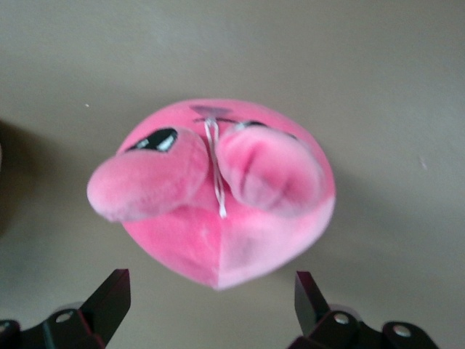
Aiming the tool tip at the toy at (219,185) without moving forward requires 3 millimeters to the right and 56 millimeters up.
